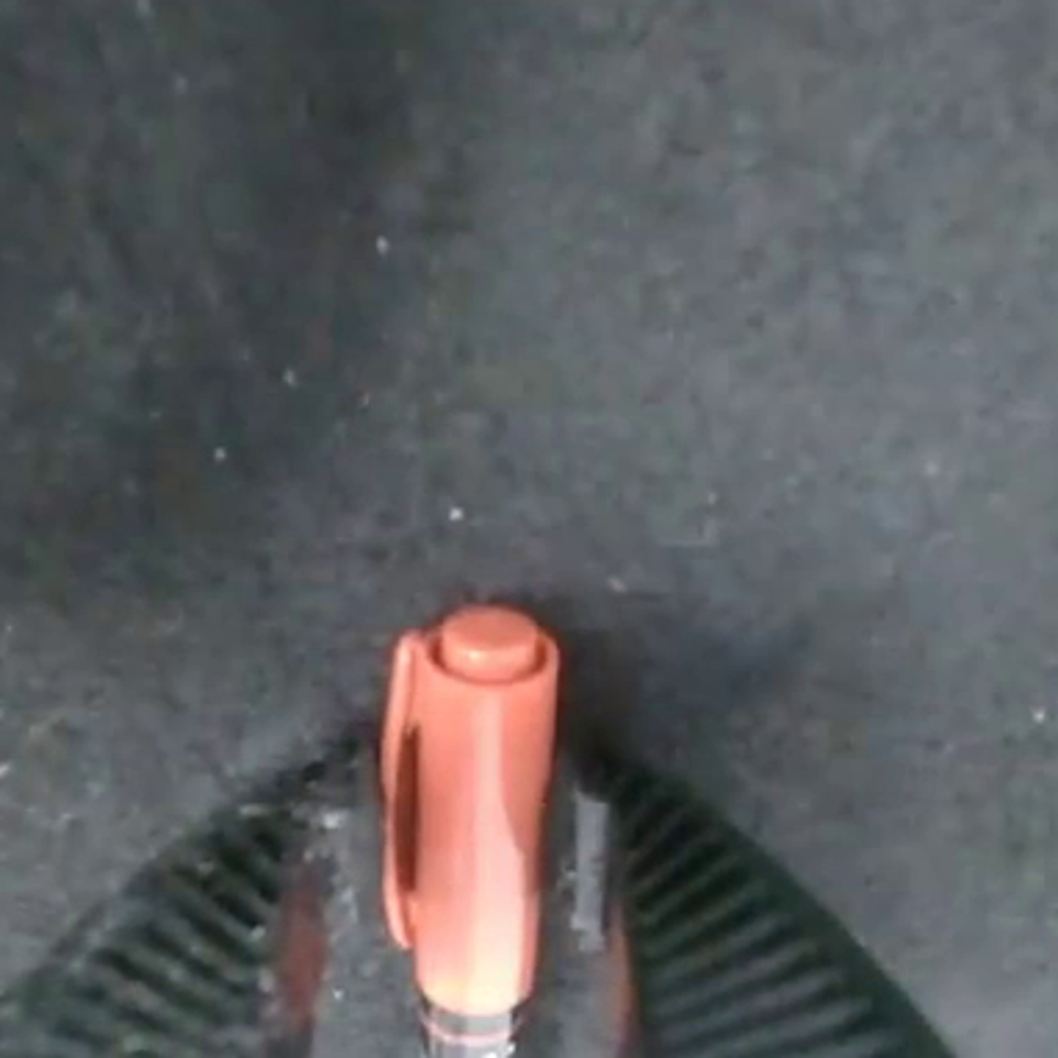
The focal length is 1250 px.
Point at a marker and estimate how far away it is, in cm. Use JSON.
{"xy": [472, 682], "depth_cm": 10.8}
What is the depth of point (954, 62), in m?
0.084
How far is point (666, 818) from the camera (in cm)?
11.1
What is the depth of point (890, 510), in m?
0.101
